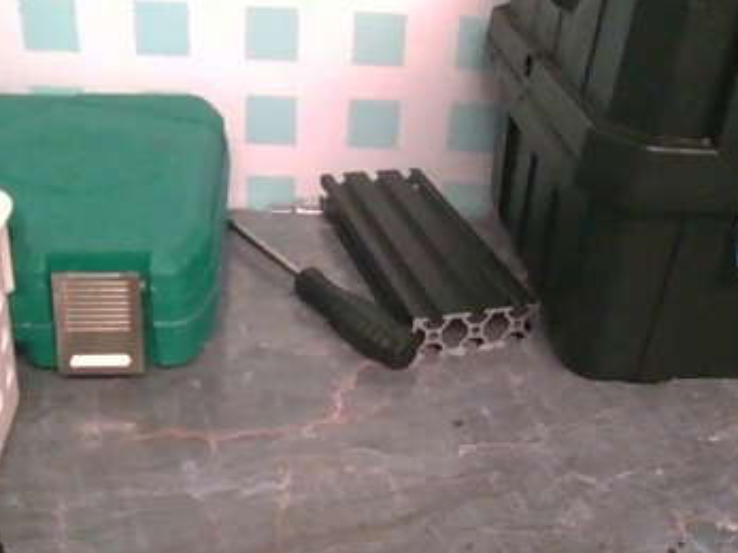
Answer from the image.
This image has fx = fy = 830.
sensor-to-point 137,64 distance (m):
0.472
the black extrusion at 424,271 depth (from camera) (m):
0.398
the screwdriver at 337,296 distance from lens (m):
0.389
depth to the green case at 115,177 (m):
0.395
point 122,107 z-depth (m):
0.460
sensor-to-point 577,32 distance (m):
0.333
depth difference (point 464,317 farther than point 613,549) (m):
0.094
